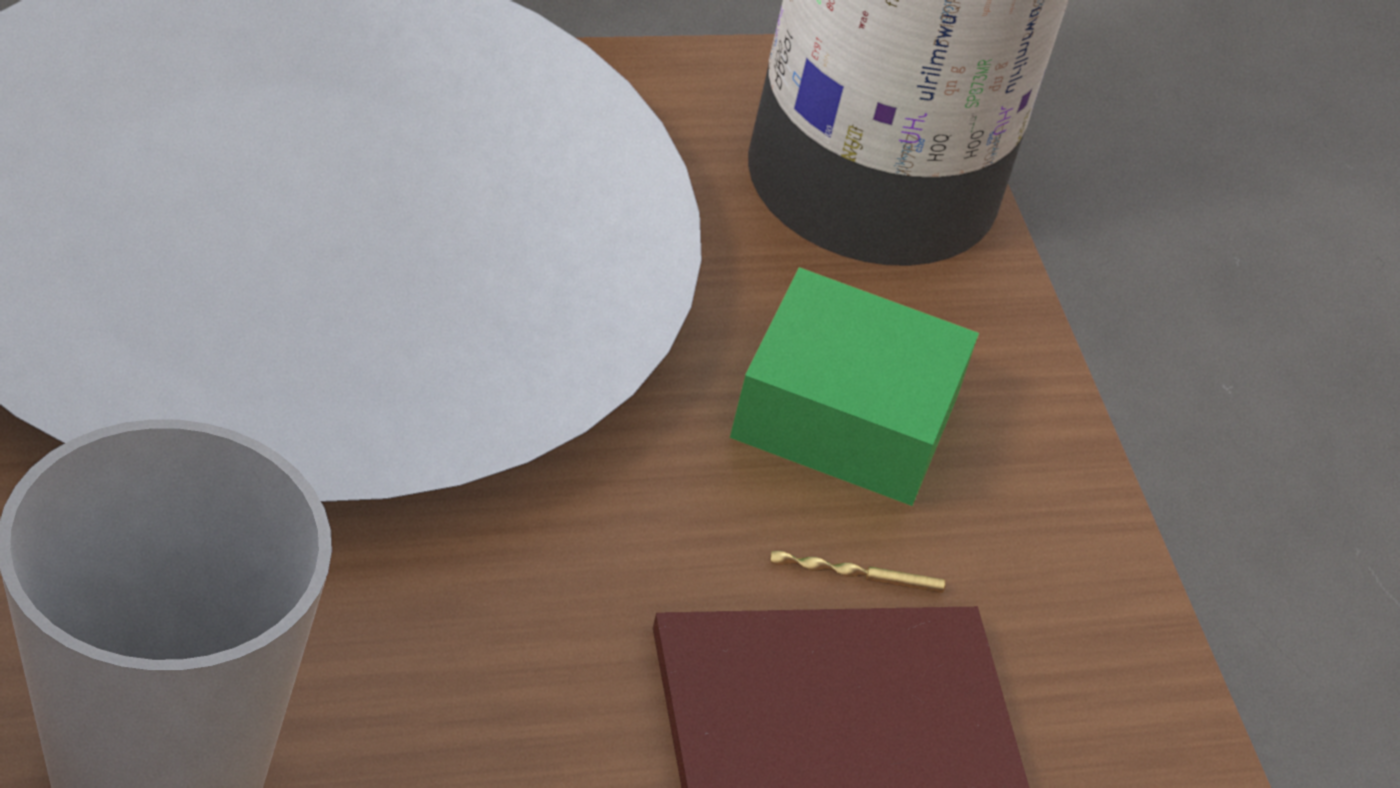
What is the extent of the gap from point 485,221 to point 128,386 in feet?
0.452

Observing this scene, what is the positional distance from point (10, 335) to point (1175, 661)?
0.355m

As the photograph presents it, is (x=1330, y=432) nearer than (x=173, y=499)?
No

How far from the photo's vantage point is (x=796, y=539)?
0.808 metres

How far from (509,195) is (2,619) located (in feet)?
0.758

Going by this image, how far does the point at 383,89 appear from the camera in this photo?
35.81 inches

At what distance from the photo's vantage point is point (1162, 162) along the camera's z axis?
960mm

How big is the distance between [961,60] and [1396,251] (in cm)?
20.4

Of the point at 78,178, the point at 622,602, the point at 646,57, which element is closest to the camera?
the point at 622,602

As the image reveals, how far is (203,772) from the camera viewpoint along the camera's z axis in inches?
26.12

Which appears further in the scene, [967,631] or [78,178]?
[78,178]

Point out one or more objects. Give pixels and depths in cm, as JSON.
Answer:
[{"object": "plate", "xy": [332, 230], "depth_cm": 86.1}]

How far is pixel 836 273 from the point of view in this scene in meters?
0.892

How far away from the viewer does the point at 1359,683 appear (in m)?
0.806

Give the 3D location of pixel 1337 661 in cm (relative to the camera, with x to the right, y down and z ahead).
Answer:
(19.0, 8.0, 81.1)

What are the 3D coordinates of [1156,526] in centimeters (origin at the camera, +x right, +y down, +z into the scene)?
(14.1, 4.1, 83.6)

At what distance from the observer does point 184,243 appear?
846 mm

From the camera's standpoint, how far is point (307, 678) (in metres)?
0.744
